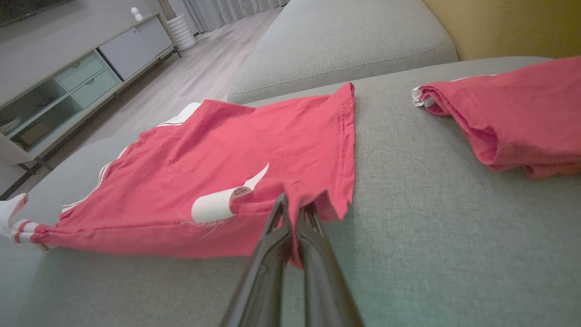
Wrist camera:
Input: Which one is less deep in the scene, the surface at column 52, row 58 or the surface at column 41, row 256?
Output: surface at column 41, row 256
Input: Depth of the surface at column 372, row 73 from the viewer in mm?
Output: 483
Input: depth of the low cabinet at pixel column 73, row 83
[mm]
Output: 1751
